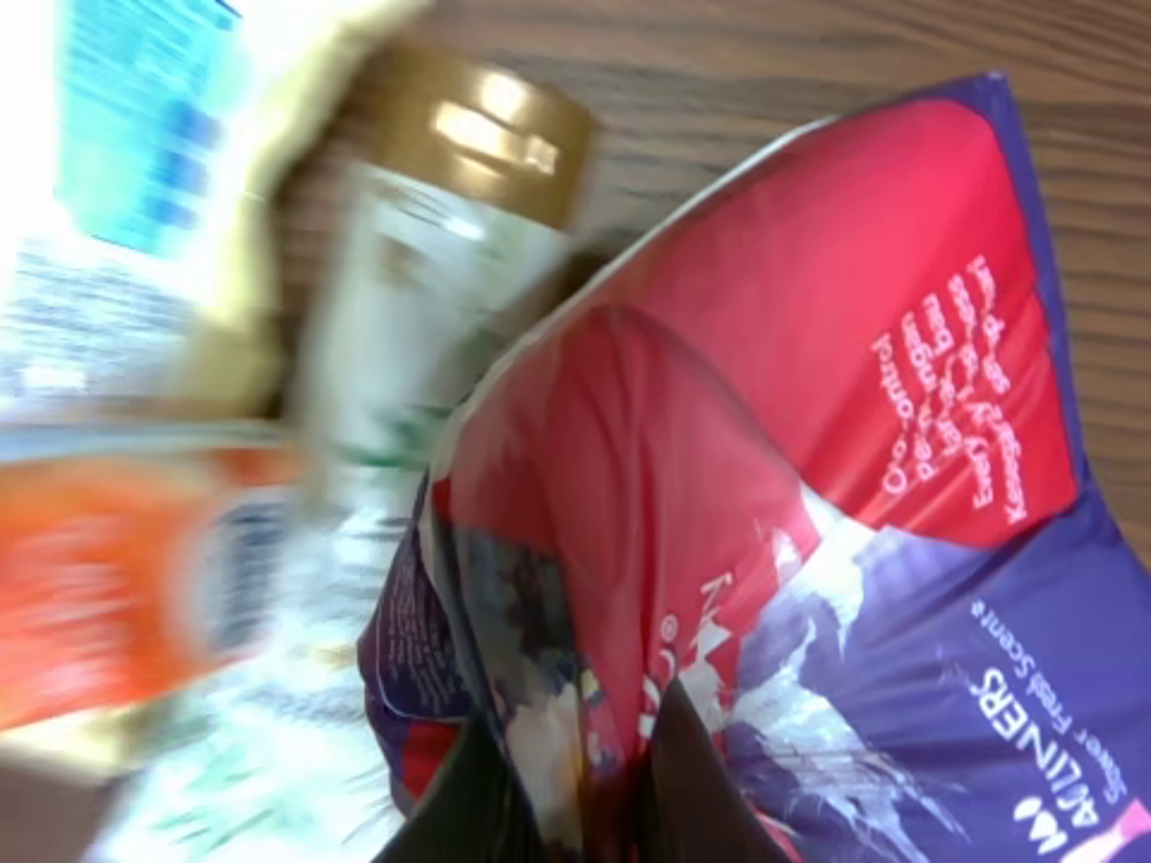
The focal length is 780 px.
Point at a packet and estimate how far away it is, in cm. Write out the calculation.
Position in the image: (53, 559)
Endpoints: (52, 428), (68, 713)
Size in pixels = √((68 − 52)² + (713 − 428)²) = 285 px
Actual size ≈ 5.2 cm
Depth = focal length × actual size / size in pixels = 780 × 5.2 / 285 = 14.2 cm
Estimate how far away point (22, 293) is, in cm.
15.7
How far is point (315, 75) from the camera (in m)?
0.143
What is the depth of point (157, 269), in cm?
15.8
